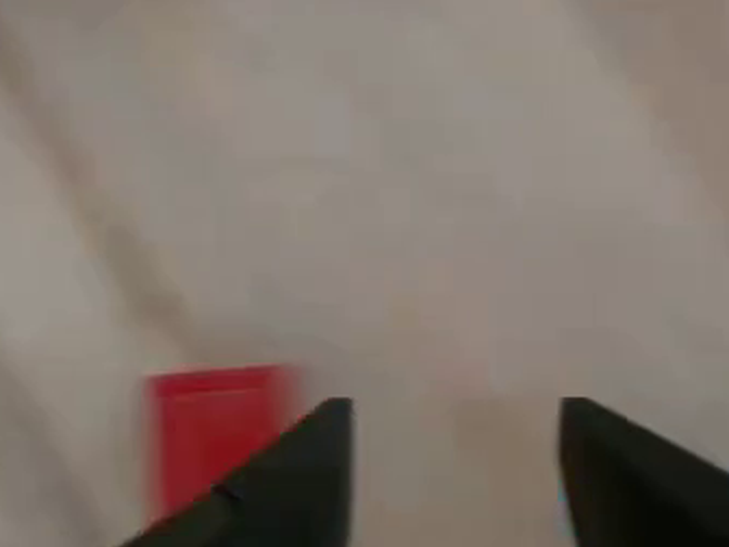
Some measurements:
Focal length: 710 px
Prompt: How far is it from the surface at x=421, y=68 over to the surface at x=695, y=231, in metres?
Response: 0.090

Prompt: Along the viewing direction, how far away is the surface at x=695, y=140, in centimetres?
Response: 19.9

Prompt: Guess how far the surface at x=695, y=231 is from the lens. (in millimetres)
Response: 196

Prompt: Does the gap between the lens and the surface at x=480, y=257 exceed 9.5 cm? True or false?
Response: true

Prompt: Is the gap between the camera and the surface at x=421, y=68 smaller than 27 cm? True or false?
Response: true

